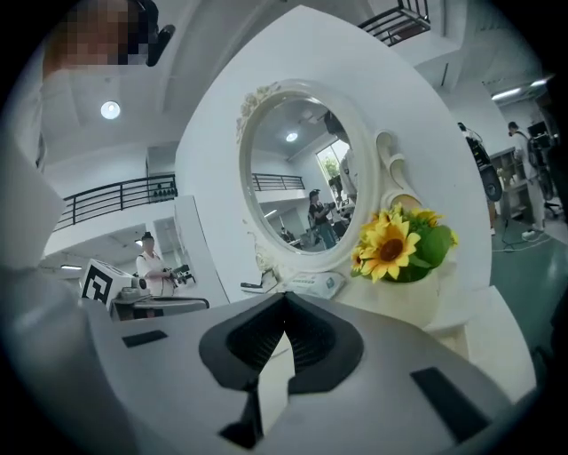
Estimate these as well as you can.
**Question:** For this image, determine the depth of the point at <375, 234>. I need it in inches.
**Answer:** 7.1 inches.

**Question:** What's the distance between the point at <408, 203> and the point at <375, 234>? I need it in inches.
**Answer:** 4.7 inches.

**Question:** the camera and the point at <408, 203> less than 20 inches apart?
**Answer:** Yes.

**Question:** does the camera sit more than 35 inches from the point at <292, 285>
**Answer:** No.

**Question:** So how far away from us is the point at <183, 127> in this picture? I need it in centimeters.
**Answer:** 330.9 centimeters.

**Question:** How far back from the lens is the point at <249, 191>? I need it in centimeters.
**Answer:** 58.9 centimeters.

